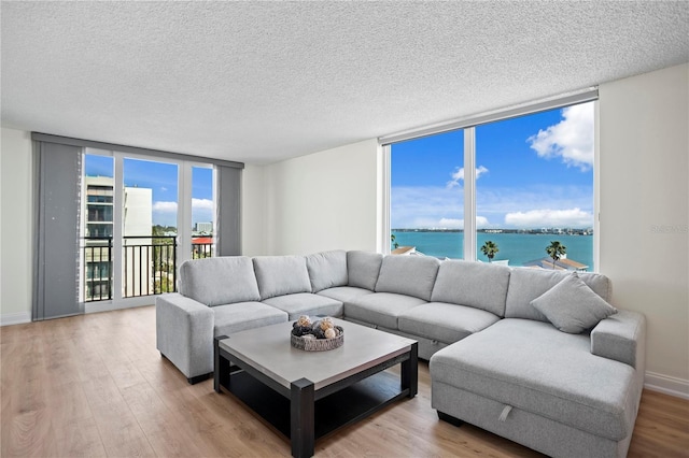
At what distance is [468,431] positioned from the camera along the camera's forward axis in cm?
197

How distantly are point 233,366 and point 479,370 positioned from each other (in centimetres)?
188

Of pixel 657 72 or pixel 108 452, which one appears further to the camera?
pixel 657 72

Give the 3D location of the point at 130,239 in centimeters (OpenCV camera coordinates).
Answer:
(-324, 15, 518)

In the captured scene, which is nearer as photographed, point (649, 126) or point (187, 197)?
point (649, 126)

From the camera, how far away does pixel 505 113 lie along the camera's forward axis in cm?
342

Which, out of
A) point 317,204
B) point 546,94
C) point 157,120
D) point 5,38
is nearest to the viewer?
point 5,38

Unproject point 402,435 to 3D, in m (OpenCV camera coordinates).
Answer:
(0.32, 1.16, 1.92)

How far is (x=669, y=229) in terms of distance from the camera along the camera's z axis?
2516mm

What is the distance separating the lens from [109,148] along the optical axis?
475cm

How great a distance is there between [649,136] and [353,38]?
7.74 feet

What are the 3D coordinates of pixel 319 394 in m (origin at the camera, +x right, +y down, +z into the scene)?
(-0.13, 0.86, 1.78)

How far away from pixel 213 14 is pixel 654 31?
2.58m

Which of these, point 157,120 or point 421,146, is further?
point 421,146

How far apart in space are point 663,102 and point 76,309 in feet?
21.6

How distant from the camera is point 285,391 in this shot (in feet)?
5.96

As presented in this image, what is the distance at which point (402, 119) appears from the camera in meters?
3.81

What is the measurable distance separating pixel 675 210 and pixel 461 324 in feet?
5.73

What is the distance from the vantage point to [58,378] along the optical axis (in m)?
2.62

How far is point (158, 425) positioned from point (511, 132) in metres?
4.11

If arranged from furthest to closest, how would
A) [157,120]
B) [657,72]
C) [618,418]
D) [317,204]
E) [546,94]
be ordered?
1. [317,204]
2. [157,120]
3. [546,94]
4. [657,72]
5. [618,418]

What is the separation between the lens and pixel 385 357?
7.01 ft

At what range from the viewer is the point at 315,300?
11.4 ft
